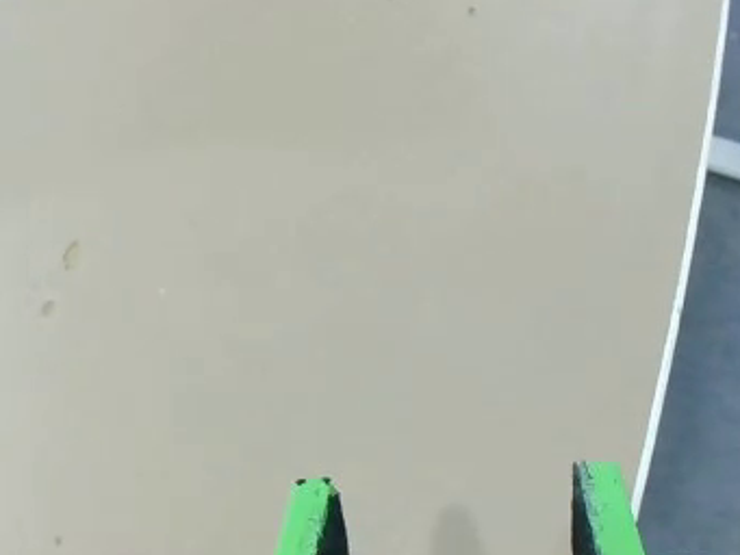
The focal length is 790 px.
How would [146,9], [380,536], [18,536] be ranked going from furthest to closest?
1. [146,9]
2. [18,536]
3. [380,536]

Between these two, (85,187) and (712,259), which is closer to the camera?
(85,187)

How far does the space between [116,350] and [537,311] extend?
150 mm

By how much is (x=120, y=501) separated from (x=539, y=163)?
0.615 ft

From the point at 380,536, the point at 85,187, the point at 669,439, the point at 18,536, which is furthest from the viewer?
the point at 669,439

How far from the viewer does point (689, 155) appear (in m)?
0.26

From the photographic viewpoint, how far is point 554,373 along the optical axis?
0.792 feet

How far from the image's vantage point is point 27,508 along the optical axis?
265mm

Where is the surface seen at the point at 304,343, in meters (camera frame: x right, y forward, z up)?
(-0.022, 0.263, -0.022)

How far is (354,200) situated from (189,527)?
0.13m

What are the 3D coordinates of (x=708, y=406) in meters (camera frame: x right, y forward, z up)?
(0.482, 1.042, -0.181)

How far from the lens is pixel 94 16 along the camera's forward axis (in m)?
0.34

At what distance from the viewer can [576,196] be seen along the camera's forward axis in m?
0.26

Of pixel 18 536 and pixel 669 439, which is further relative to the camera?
pixel 669 439

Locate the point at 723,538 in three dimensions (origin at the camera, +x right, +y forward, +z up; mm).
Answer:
(489, 974, -361)

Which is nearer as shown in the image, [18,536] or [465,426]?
[465,426]

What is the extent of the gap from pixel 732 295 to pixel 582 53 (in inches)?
36.90

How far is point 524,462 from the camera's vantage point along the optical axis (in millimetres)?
234

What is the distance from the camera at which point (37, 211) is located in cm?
30.8

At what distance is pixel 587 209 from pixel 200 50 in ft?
0.56

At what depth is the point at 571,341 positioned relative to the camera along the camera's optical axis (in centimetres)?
24.4

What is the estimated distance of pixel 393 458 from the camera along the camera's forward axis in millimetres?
243
